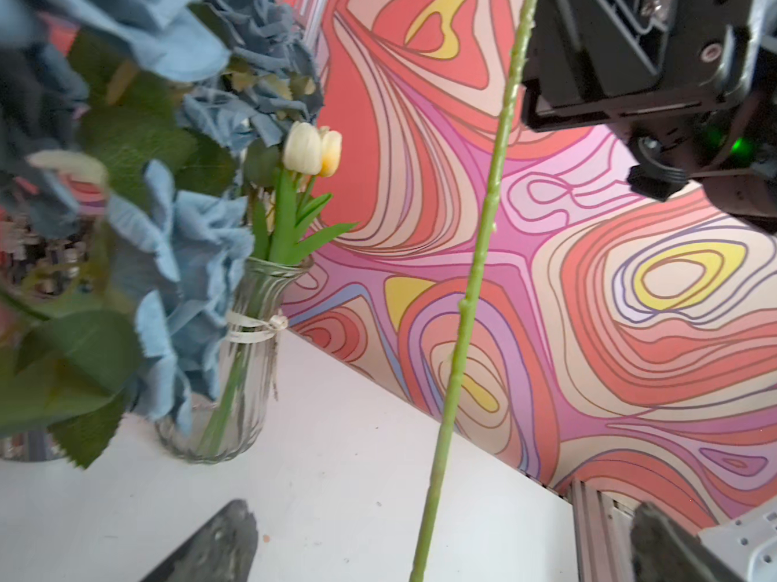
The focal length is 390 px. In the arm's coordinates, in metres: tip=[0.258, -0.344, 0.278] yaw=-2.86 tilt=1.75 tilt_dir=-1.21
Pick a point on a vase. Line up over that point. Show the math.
Vase: pixel (226, 427)
Where the gripper would land: below the image
Offset right in the image ≈ -0.137 m
Offset up in the image ≈ 0.268 m
Image right, in the arm's axes = (cos(yaw), sin(yaw)) = (cos(-2.86), sin(-2.86)) = (-0.961, -0.278)
Image up, in the arm's axes = (-sin(yaw), cos(yaw)) = (0.278, -0.961)
Move = offset right × image right + offset up × image up = -0.137 × (-0.961, -0.278) + 0.268 × (0.278, -0.961) = (0.206, -0.219) m
Target = tip + move = (0.258, -0.344) + (0.206, -0.219) = (0.464, -0.563) m
Length of the move = √(0.206² + (-0.219)²) = 0.301 m
Already lined up (within 0.02 m)? 0.301 ≥ 0.02, so no
